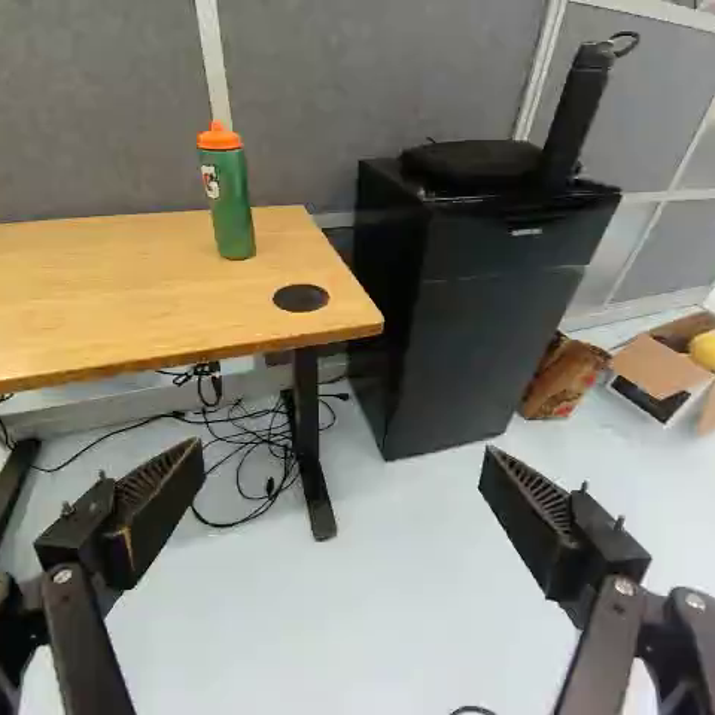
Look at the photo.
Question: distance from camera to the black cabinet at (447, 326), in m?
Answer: Its depth is about 0.867 m.

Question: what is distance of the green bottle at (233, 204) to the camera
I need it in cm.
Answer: Roughly 64.3 cm from the viewpoint.

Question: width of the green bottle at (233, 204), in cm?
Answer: 7.6 cm

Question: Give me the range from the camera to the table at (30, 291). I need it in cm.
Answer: Roughly 59.1 cm from the viewpoint.

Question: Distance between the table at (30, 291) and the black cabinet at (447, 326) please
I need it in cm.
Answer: 83.1 cm or so.

